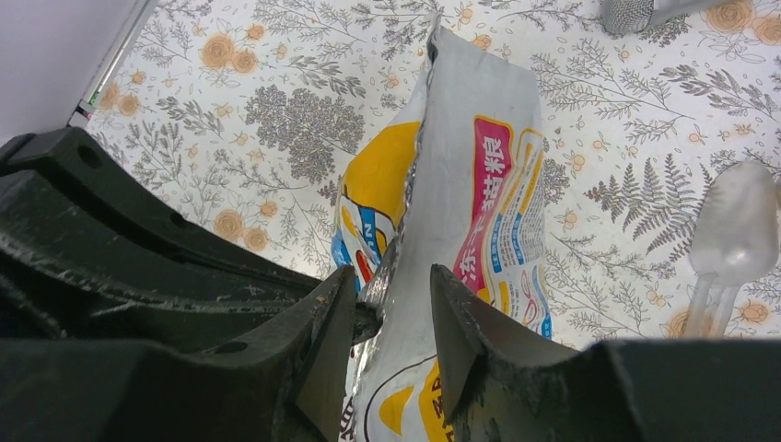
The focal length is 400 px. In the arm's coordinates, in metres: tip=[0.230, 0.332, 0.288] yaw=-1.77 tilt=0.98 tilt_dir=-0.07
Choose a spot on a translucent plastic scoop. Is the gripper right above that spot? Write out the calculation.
Translucent plastic scoop: at (733, 257)
Spot straight below the gripper: (400, 273)
Error right in the image: about 0.268 m
Error up in the image: about 0.008 m
Image right, in the arm's axes = (cos(yaw), sin(yaw)) = (cos(-1.77), sin(-1.77)) = (-0.198, -0.980)
Image up, in the arm's axes = (-sin(yaw), cos(yaw)) = (0.980, -0.198)
Move = error right * image right + error up * image up = 0.268 * (-0.198, -0.980) + 0.008 * (0.980, -0.198) = (-0.045, -0.264) m
New position = tip + move = (0.230, 0.332) + (-0.045, -0.264) = (0.185, 0.068) m
Length of the move = sqrt((-0.045)^2 + (-0.264)^2) = 0.268 m
Lined up (within 0.02 m)? 0.268 >= 0.02, so no
